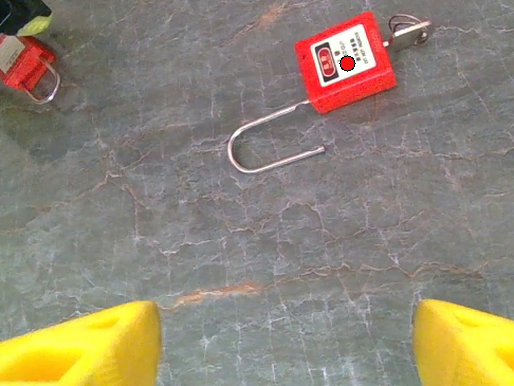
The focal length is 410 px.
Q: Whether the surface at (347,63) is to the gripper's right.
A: yes
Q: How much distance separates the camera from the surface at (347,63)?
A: around 21.3 cm
